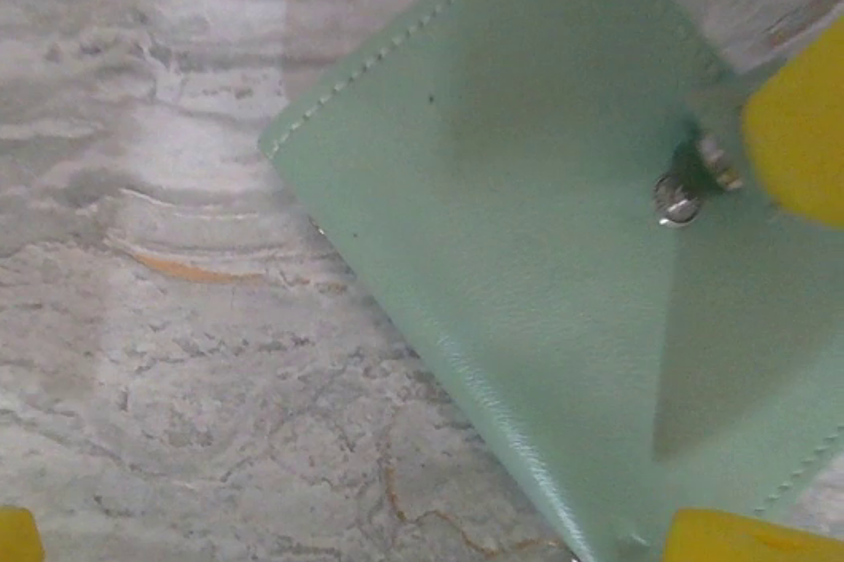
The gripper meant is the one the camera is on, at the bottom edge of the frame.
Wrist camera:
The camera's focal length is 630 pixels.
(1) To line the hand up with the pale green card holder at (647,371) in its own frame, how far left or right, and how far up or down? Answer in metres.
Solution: right 0.046 metres / up 0.022 metres
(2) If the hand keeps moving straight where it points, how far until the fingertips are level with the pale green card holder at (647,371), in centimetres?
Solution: 1.4 centimetres
